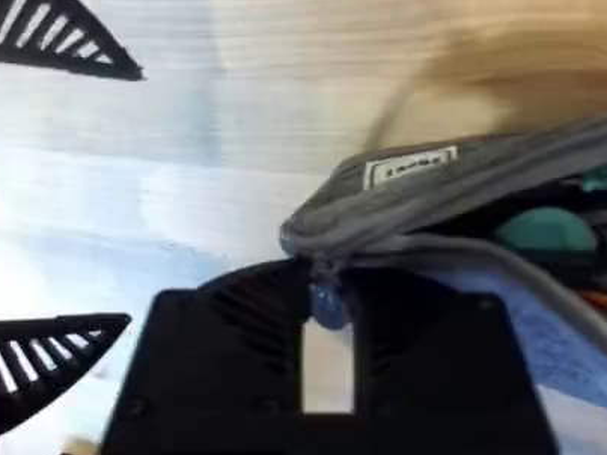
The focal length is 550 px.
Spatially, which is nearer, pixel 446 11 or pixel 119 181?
pixel 446 11

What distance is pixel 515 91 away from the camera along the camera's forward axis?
226mm

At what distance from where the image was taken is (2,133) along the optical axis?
1.113 ft

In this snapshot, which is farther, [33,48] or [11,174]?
[11,174]

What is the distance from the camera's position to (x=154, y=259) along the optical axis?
1.048 ft

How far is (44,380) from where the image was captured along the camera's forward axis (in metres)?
0.21

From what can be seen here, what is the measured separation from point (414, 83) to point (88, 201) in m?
0.20

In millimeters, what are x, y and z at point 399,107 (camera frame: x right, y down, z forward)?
(44, -54, 246)

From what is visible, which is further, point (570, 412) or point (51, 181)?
point (51, 181)

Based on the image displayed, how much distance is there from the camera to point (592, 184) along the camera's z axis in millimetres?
203

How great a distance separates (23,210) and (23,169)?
0.03 metres

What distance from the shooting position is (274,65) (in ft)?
0.86

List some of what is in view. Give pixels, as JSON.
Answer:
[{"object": "bag", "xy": [542, 175]}]

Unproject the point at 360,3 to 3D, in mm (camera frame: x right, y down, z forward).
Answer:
(25, -99, 241)

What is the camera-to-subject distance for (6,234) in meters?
0.36

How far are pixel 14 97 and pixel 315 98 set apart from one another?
189 mm

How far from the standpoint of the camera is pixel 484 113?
0.764 ft

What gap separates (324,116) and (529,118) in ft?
0.30
